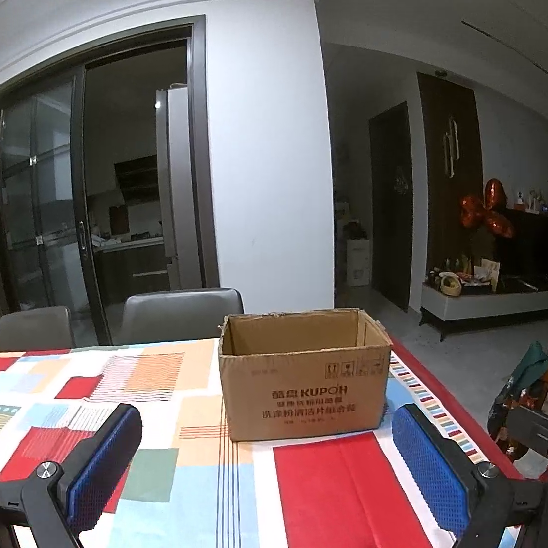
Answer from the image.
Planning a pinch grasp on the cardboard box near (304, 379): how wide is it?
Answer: about 22.5 centimetres
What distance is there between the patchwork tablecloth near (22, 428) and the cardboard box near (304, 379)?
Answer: about 55.1 centimetres
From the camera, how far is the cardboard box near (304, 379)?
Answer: about 38.9 centimetres
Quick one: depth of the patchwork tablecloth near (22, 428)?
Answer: about 42.9 centimetres
